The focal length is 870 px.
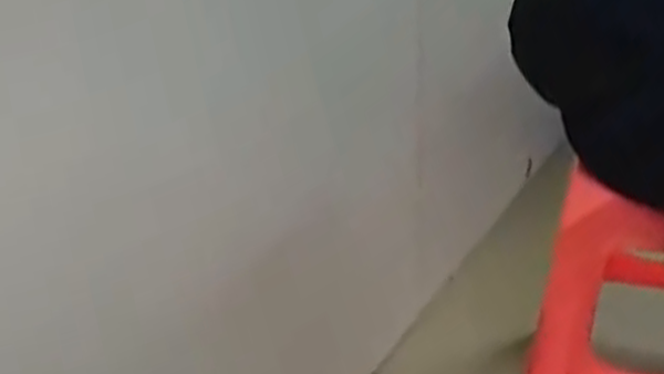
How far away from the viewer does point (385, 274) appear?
156.5 centimetres

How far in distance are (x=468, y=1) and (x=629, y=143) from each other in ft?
1.290

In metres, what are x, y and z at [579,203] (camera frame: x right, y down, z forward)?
(0.315, 0.021, 1.114)

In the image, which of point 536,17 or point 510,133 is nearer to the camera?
point 536,17

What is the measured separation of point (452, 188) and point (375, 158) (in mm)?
229

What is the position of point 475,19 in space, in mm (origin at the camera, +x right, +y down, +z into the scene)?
(224, -261, 1371)

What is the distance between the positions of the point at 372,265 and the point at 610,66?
62.2 centimetres

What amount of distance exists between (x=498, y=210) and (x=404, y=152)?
375 mm

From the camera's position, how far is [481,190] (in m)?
1.618

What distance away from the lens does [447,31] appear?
133.8 centimetres

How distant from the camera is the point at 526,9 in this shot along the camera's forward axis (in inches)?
40.91

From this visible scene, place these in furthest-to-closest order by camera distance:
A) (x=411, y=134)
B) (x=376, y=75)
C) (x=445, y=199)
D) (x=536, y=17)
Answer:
(x=445, y=199) → (x=411, y=134) → (x=376, y=75) → (x=536, y=17)

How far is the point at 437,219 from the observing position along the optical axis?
61.43 inches

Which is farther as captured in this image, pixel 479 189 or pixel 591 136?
pixel 479 189

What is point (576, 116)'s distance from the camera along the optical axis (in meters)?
1.080

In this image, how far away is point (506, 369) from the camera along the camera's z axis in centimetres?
141.8

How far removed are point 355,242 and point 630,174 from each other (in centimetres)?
51.0

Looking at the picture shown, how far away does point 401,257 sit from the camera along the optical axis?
155.8 centimetres

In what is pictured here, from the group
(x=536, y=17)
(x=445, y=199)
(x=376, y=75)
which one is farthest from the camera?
(x=445, y=199)

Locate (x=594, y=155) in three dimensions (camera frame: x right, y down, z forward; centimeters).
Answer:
(32.4, -3.9, 108.4)

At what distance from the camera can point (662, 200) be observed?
1.071 m

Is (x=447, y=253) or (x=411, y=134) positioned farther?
(x=447, y=253)
